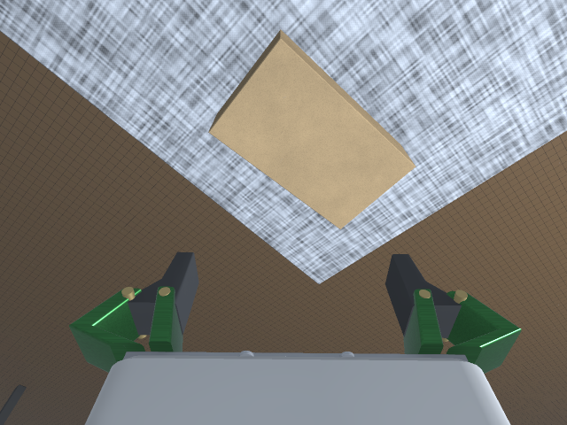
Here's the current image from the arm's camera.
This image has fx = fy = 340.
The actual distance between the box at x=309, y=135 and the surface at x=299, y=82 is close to 5.7 cm.
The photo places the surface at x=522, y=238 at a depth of 154.6 cm.
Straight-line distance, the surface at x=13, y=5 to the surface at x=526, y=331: 246.5 cm.
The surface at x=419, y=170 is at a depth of 46.9 cm.
